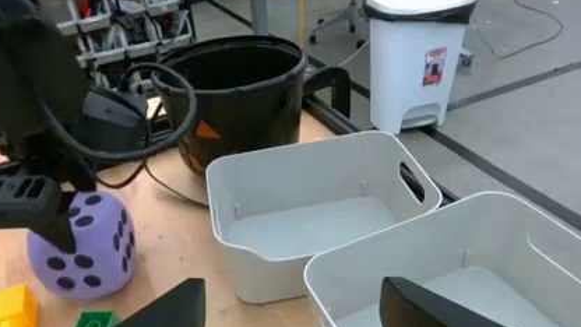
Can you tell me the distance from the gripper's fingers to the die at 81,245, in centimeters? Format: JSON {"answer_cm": 32.4}
